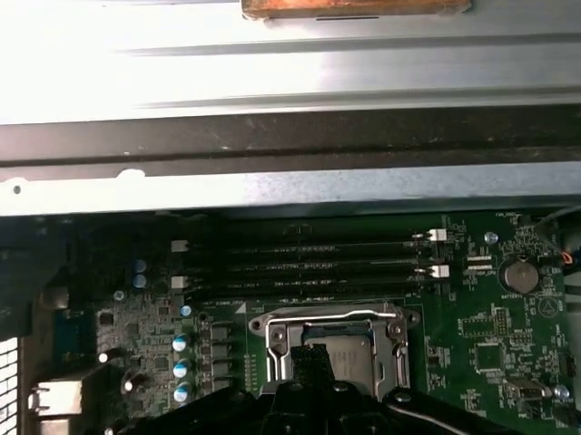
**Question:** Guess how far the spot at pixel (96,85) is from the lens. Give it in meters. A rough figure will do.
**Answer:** 0.25

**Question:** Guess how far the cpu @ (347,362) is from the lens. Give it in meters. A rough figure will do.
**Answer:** 0.21

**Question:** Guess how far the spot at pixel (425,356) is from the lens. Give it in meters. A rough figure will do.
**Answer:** 0.22

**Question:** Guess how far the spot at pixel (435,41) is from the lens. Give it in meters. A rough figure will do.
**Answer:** 0.25

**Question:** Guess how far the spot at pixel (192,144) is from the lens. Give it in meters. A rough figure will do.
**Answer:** 0.07

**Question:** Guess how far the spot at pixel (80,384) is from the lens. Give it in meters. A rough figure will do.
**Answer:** 0.18

